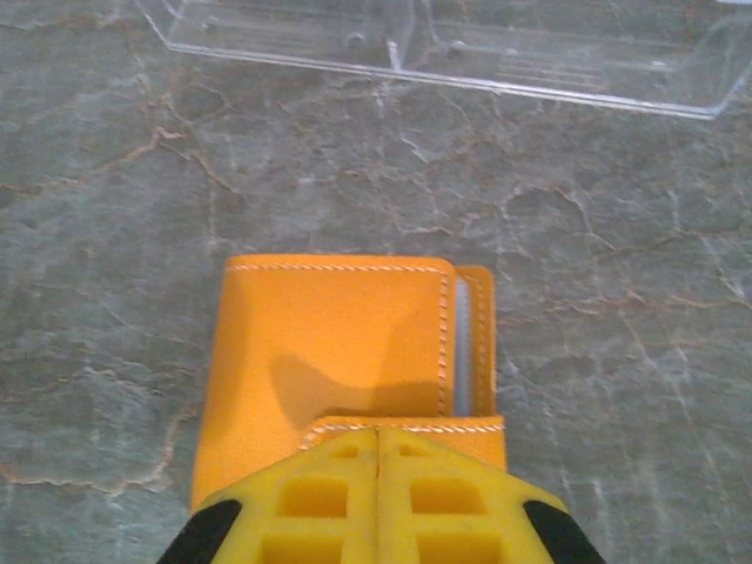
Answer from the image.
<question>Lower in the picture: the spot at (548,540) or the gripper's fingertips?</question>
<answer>The spot at (548,540) is lower in the picture.</answer>
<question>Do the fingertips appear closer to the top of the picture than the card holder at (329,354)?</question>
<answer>No.</answer>
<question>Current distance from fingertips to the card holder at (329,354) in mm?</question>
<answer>Close to 30 mm.</answer>
